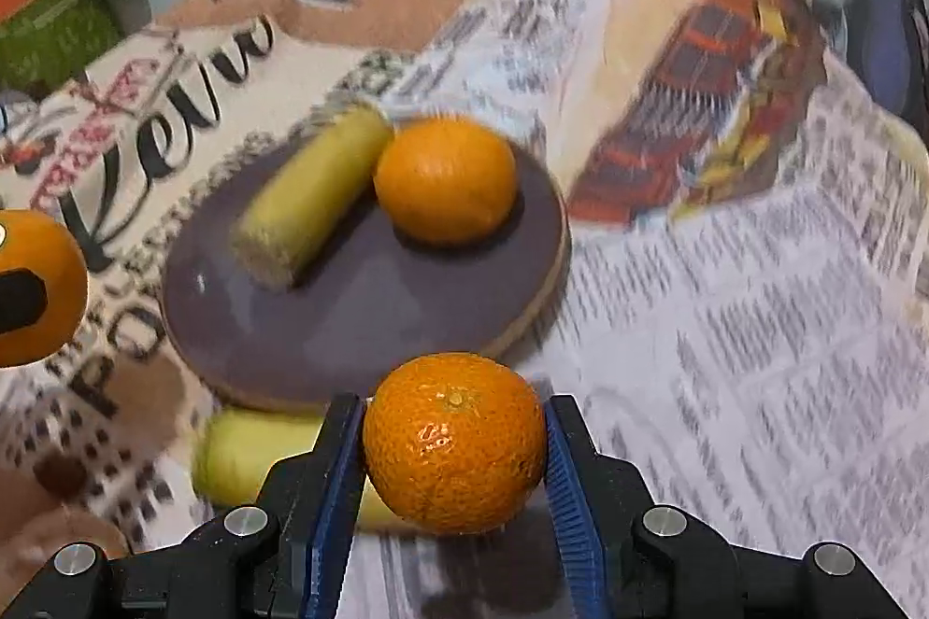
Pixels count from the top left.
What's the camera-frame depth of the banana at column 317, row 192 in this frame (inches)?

10.5 inches

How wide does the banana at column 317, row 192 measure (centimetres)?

4.0 centimetres

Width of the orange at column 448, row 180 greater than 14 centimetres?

nope

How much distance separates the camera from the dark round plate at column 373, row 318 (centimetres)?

24.8 centimetres

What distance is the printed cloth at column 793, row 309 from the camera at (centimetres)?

21.7 centimetres

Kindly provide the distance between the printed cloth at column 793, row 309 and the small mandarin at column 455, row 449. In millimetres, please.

189 millimetres

